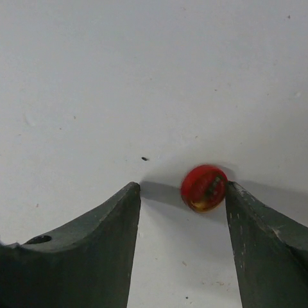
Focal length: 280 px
> In this picture, how far from the camera is the small red ball at pixel (203, 187), in millimetres?
150
> Quick check: width of the small red ball at pixel (203, 187), in millimetres?
27
